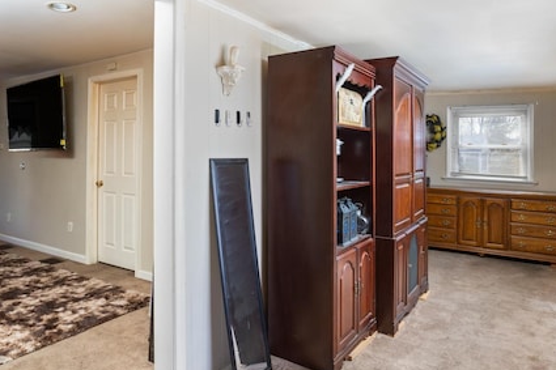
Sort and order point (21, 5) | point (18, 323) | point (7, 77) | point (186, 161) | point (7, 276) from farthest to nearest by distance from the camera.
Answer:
point (7, 77) → point (7, 276) → point (18, 323) → point (21, 5) → point (186, 161)

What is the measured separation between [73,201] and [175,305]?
327 centimetres

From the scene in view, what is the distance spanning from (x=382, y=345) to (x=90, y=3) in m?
3.05

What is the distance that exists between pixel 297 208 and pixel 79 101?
335 centimetres

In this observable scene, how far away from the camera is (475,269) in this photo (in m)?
4.93

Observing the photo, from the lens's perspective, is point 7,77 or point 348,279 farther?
point 7,77

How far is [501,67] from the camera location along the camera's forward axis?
4.23 meters

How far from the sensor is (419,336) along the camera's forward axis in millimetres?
3154

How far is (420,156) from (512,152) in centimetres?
257

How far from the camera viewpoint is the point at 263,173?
2795 mm

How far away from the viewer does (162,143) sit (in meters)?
2.14

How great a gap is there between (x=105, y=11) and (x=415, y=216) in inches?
117

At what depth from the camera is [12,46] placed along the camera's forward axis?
3.59 meters

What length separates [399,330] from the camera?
3.26 metres

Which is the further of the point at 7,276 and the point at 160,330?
the point at 7,276

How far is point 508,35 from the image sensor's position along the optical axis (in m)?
3.09

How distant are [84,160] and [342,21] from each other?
340 centimetres

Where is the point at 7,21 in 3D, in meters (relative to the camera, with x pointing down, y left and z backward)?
(-1.21, 2.01, -2.88)

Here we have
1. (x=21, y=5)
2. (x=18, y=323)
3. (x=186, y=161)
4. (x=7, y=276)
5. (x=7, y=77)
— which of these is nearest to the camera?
(x=186, y=161)

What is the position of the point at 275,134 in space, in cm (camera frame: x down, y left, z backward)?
(-34, 2, -270)

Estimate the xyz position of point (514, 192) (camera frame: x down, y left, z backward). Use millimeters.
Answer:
(89, -2849, -5199)

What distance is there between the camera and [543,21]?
9.04 ft

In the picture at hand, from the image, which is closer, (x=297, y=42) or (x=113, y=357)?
(x=113, y=357)
